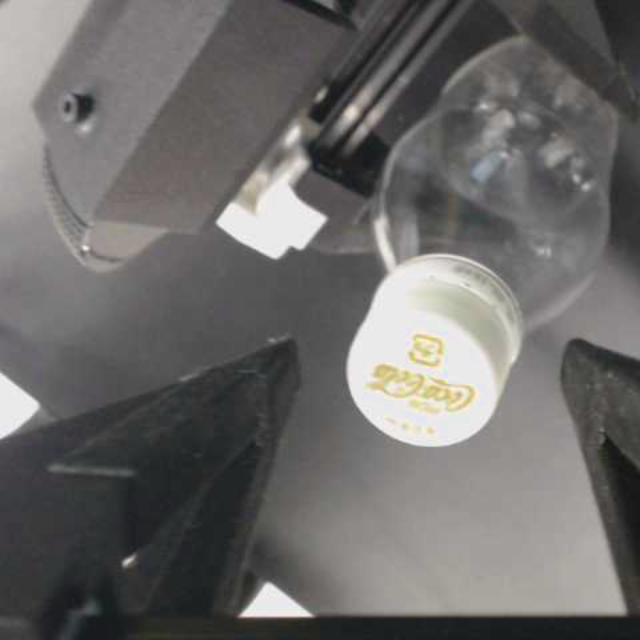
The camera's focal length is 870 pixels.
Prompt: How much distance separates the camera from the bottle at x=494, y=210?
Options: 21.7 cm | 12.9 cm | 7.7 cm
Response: 21.7 cm

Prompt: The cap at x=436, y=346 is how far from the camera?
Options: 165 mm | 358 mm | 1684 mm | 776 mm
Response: 165 mm

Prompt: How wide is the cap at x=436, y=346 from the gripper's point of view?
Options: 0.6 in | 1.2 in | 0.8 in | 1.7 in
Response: 1.2 in

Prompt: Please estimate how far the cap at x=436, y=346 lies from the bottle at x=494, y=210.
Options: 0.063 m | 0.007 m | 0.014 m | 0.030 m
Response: 0.063 m

